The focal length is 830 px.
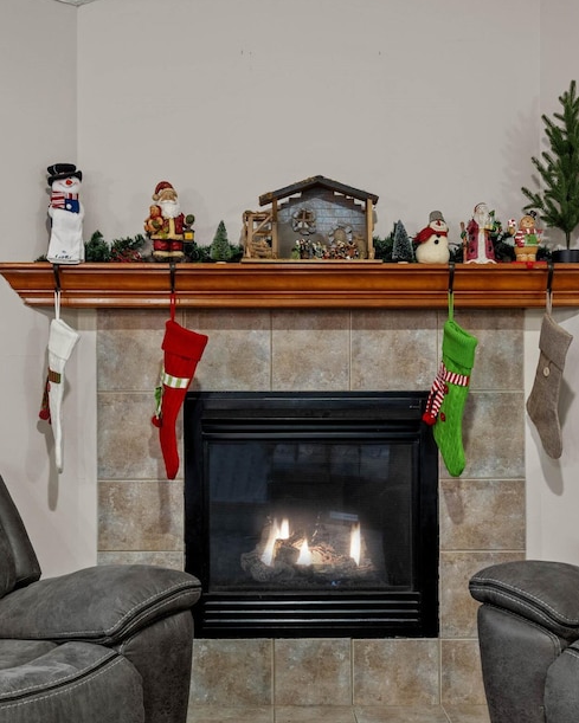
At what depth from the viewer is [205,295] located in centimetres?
271

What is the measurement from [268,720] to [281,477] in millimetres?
786

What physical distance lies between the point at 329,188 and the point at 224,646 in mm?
1579

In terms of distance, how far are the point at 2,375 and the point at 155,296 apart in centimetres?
56

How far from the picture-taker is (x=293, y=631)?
2796 mm

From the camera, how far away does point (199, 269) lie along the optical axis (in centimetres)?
264

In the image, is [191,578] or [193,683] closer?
[191,578]

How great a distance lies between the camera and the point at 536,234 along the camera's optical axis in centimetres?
275

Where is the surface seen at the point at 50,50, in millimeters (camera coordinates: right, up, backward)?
(-807, 1051, -2853)

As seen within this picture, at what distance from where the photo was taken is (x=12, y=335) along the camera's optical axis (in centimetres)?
276

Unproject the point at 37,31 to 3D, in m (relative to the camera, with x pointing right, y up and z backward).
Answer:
(-0.84, 1.11, -2.84)

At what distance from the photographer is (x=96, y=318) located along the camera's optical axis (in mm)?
2858

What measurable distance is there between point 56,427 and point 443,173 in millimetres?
1560

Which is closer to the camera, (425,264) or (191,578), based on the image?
(191,578)

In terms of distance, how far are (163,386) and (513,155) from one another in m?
1.45

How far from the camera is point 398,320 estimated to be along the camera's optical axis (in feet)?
9.26

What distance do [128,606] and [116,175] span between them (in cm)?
161

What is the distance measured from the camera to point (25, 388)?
109 inches

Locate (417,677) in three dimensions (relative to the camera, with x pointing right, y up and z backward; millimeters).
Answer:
(433, -1069, -2767)

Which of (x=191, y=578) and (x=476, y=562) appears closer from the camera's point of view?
(x=191, y=578)

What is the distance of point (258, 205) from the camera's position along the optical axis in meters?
2.89
